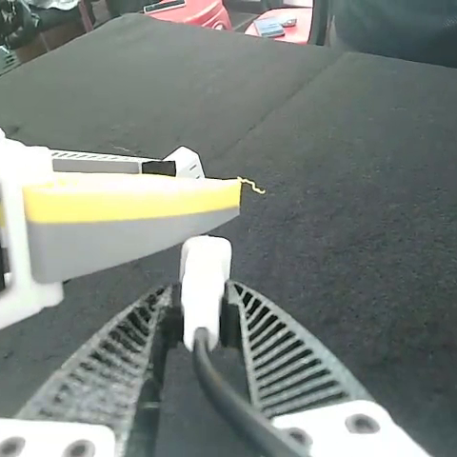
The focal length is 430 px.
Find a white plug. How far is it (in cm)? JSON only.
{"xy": [203, 276], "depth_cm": 12.8}
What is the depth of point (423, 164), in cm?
32.8
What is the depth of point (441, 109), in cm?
37.2
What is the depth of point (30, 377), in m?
0.257
